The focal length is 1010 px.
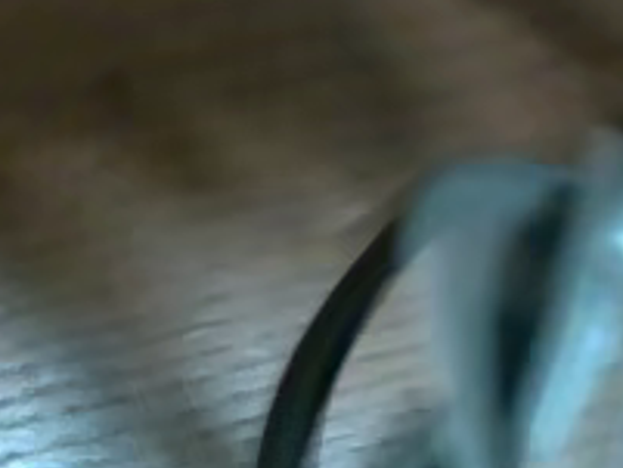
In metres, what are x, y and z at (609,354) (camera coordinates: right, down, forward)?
(0.049, 0.020, 0.162)

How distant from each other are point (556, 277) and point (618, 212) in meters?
0.01

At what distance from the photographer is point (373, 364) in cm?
15.4

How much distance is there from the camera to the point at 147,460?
150mm

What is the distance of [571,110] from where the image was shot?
0.505 ft

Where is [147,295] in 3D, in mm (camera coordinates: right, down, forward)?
(-21, 9, 147)

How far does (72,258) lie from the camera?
14.4 centimetres

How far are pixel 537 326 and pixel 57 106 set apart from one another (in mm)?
76

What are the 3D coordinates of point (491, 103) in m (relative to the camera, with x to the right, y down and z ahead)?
(0.027, -0.020, 0.151)

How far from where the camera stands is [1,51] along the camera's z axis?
0.454 ft

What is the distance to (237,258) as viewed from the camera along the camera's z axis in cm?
14.8

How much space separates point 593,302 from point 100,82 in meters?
0.08

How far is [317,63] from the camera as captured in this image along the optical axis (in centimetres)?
14.6

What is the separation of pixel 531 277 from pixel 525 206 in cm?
1.2

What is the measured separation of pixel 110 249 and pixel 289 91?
0.03 m

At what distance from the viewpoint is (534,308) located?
6.20 inches

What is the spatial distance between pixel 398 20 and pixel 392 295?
0.131 feet

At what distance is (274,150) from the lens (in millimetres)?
147
